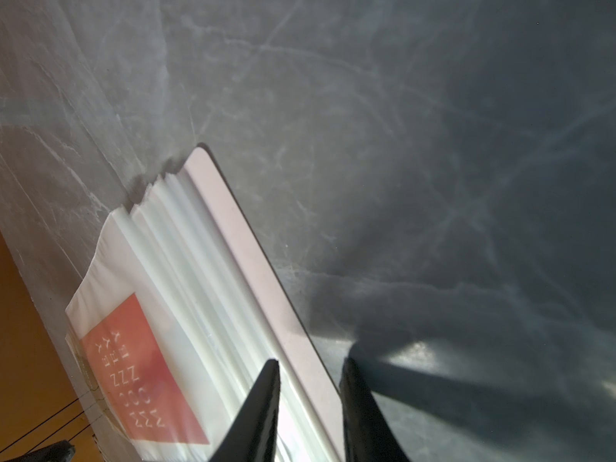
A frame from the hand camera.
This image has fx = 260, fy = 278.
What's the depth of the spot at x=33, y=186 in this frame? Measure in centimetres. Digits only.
27.5
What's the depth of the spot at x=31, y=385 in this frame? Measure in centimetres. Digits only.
56.7
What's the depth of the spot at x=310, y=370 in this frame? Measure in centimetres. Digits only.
11.2
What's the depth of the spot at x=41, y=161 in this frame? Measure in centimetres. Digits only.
23.7
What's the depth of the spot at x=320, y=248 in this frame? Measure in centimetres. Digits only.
9.0
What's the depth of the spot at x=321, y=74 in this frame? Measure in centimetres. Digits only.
7.1
